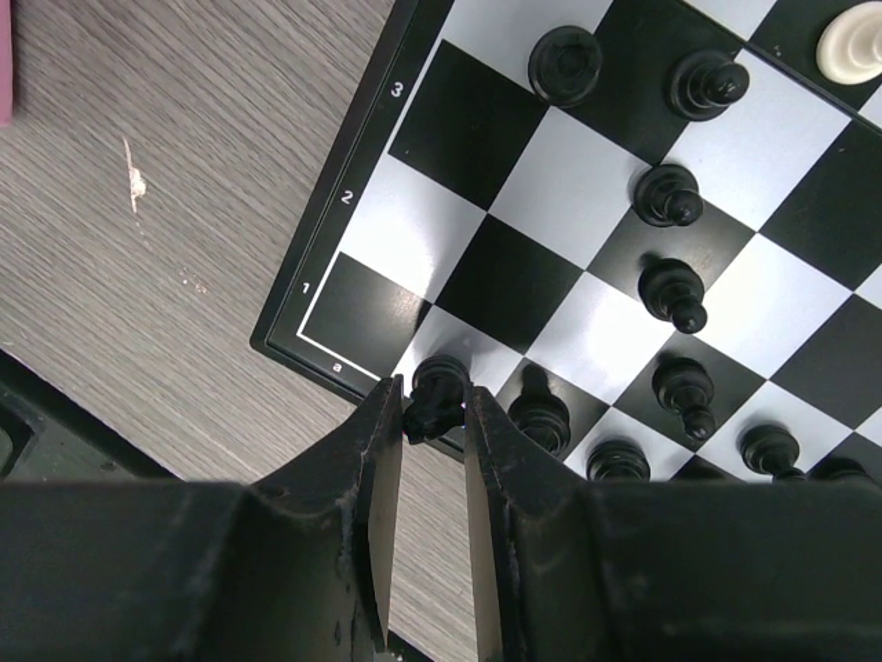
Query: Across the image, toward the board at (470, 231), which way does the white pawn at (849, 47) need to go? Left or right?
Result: left
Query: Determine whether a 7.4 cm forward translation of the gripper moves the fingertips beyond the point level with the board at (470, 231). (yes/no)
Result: yes
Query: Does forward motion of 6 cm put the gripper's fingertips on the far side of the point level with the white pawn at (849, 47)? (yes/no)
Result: yes
